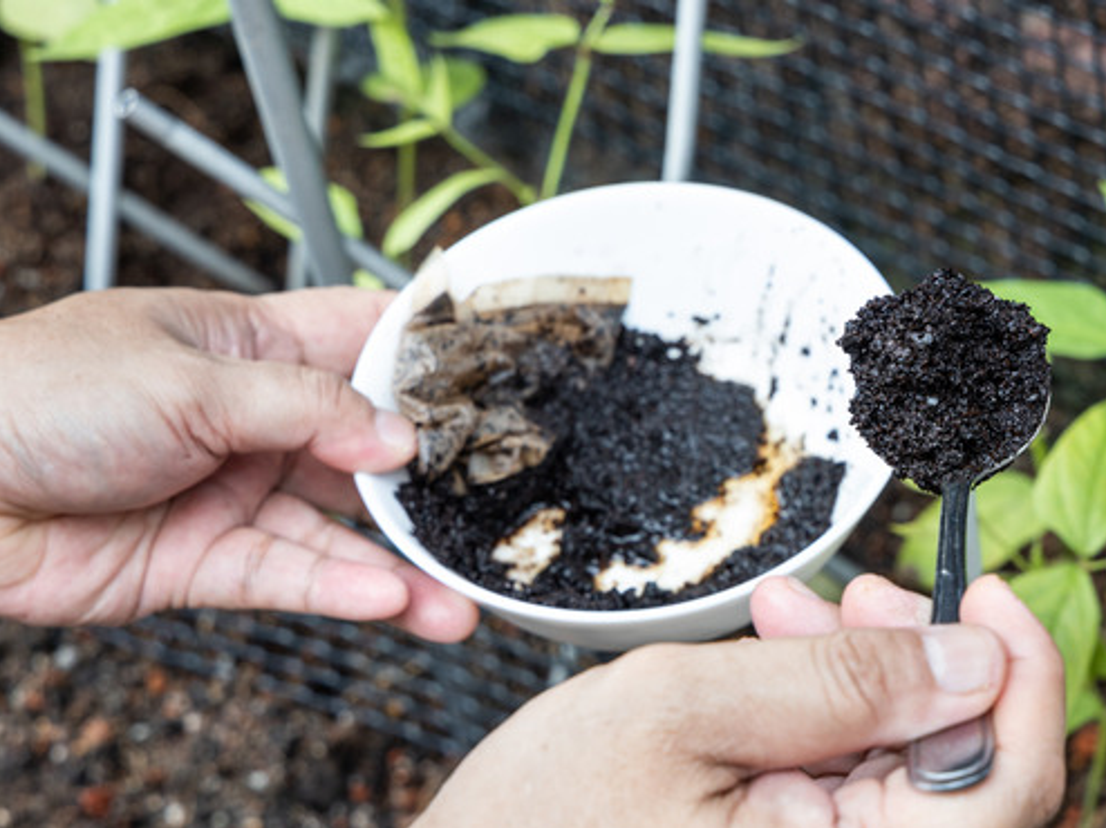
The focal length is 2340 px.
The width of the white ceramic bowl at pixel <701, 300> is 11.7 cm.
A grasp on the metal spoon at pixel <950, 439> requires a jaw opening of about 3.6 cm.
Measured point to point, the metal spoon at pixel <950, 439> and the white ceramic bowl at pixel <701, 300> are 14.2 cm apart.
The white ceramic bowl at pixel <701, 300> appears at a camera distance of 62.4 cm.
